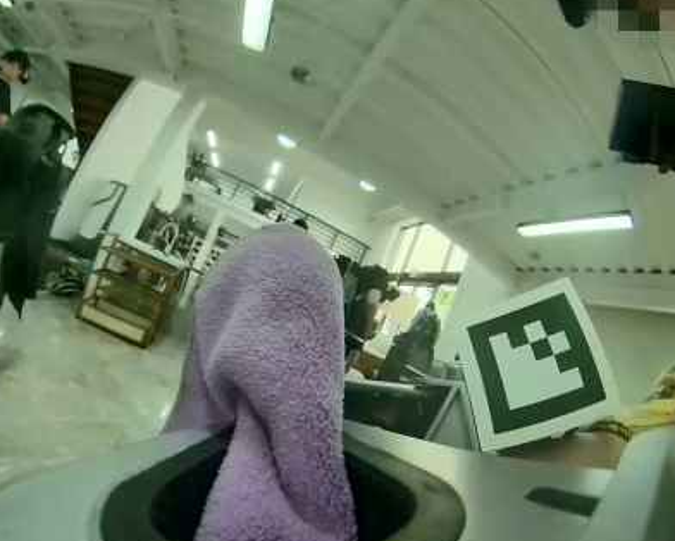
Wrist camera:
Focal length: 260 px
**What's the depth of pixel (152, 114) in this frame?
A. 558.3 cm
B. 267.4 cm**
B. 267.4 cm

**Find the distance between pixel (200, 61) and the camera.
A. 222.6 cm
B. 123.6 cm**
A. 222.6 cm

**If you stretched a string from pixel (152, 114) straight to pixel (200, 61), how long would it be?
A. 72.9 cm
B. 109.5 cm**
B. 109.5 cm

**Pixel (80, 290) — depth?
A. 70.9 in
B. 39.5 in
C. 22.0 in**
A. 70.9 in

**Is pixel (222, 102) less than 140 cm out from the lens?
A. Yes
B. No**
B. No

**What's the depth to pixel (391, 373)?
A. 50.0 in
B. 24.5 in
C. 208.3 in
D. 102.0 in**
B. 24.5 in

